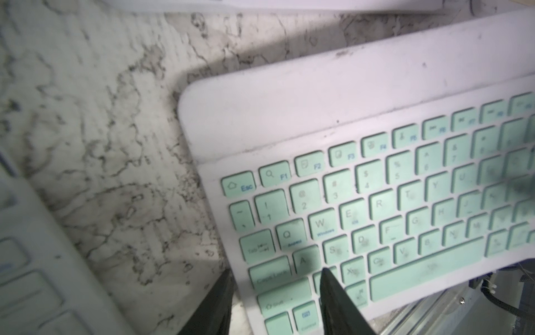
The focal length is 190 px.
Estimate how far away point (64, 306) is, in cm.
6.5
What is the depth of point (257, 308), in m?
0.087
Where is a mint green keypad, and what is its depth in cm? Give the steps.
Pixel: (338, 183)
Edges: (335, 172), (342, 201)
Size in pixels = √((342 - 335)² + (201 - 172)²) = 30 px
Physical size ≈ 1.3 cm
Distance from the camera = focal length × physical size / size in pixels = 190 × 1.3 / 30 = 8.2 cm
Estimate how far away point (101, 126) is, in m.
0.063
